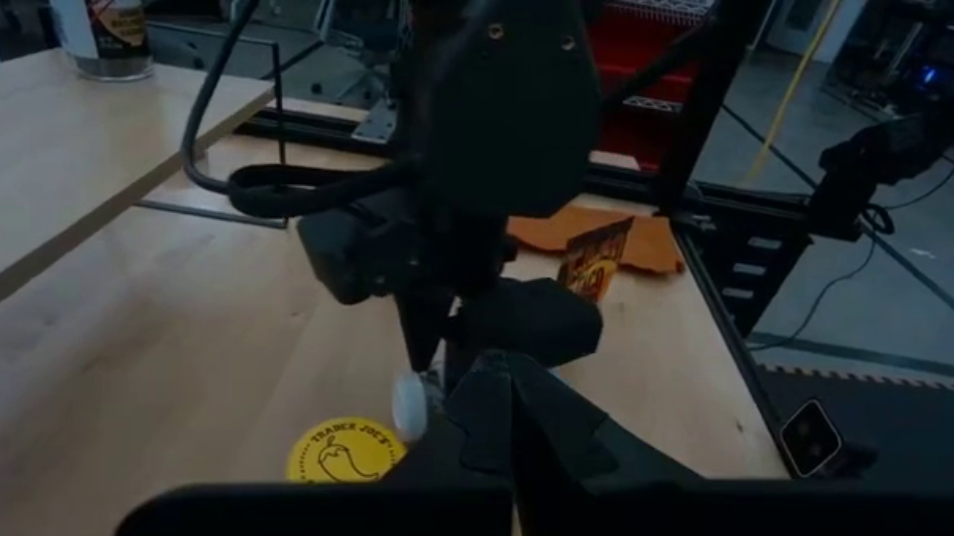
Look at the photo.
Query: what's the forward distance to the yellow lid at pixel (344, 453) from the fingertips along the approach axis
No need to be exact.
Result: 3 in
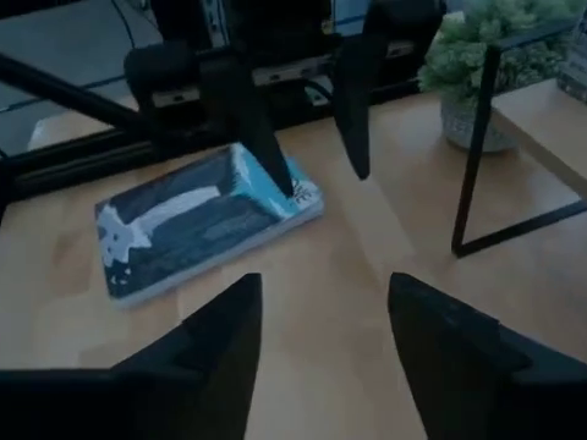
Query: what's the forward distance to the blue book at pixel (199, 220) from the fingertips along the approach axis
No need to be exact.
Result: 11 in
